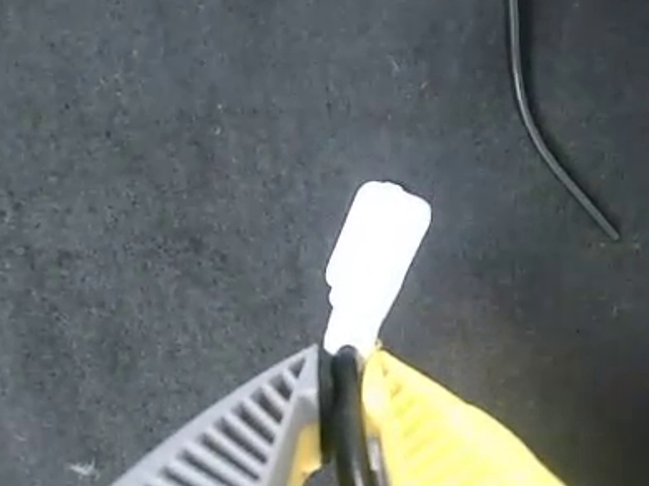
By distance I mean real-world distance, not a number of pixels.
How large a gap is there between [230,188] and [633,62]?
0.390 ft

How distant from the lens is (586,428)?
241mm

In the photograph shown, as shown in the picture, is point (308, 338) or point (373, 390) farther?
point (308, 338)

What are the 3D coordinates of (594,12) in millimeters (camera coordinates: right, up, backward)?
(73, 62, -201)

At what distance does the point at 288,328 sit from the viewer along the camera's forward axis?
0.772 feet

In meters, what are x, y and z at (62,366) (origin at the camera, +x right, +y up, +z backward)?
(-0.082, -0.039, -0.243)

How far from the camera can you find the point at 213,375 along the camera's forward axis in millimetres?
242

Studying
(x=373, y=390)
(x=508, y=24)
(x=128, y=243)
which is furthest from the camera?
(x=128, y=243)

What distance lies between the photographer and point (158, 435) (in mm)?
249

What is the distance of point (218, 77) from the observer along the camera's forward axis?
0.697ft

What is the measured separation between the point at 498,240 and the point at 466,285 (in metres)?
0.017

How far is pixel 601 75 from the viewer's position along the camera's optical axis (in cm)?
20.6

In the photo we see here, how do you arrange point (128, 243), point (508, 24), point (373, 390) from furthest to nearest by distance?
point (128, 243) → point (508, 24) → point (373, 390)

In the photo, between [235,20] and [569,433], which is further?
[569,433]

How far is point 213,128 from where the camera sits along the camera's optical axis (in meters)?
0.217

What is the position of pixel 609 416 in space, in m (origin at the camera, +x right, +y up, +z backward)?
(0.092, -0.056, -0.239)

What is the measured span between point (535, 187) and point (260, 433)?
13.5 centimetres

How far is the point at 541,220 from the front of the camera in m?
0.220

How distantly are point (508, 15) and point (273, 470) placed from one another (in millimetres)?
148

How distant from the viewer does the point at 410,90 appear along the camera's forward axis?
21.0 cm

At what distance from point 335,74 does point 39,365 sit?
129 mm
